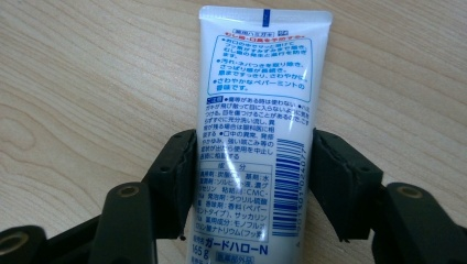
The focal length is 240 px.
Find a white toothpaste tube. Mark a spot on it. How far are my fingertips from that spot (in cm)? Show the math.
Where the fingertips would meet: pixel (252, 145), depth ≈ 11.2 cm
White toothpaste tube: pixel (263, 44), depth ≈ 10.5 cm
Ahead = object depth - fingertip depth = 10.5 - 11.2 = -0.7 cm
Right of the fingertips ≈ 0.5 cm
Down from the fingertips ≈ -4.5 cm
Distance = sqrt(ahead^2 + right^2 + down^2) = sqrt((-0.7)^2 + 0.5^2 + (-4.5)^2) = 4.6 cm
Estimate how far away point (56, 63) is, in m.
0.125
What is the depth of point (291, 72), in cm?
9.8
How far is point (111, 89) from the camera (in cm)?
12.1
